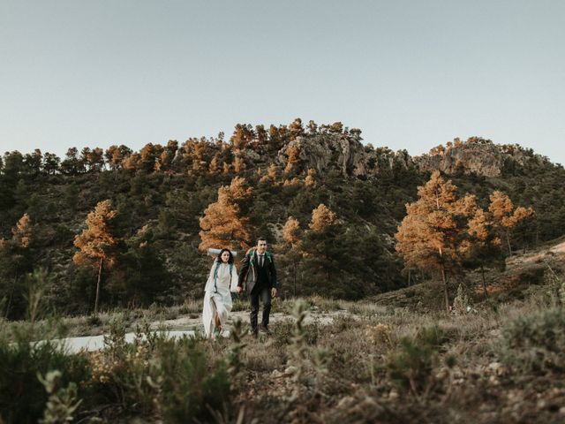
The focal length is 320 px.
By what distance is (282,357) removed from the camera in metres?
4.48

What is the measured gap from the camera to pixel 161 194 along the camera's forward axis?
5250 centimetres

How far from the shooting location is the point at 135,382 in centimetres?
298

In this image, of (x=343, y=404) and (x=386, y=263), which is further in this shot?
(x=386, y=263)

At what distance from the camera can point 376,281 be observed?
39.0m

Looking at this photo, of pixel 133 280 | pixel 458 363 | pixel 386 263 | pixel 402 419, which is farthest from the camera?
pixel 386 263

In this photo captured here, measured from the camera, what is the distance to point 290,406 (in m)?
2.64

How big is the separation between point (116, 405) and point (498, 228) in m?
56.8

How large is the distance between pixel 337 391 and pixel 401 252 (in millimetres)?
28018

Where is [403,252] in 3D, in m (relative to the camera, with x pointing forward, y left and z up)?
(27.97, -10.48, -3.49)

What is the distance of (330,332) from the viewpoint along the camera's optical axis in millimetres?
6375

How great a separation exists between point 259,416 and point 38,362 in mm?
2016

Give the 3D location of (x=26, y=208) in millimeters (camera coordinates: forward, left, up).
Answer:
(45312, 36009, 435)

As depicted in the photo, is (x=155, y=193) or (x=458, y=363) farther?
(x=155, y=193)

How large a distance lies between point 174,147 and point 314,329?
252ft

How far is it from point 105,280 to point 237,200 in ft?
43.9

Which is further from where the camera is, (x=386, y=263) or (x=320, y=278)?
(x=386, y=263)

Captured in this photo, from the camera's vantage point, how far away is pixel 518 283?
2786cm

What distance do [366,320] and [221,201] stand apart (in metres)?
20.4

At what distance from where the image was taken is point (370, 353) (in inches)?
168

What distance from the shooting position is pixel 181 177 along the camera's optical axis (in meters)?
60.7

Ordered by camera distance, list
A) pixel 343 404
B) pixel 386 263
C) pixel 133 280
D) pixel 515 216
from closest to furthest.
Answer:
pixel 343 404 → pixel 133 280 → pixel 386 263 → pixel 515 216

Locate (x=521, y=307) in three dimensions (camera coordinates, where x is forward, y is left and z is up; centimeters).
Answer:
(599, -445, -178)
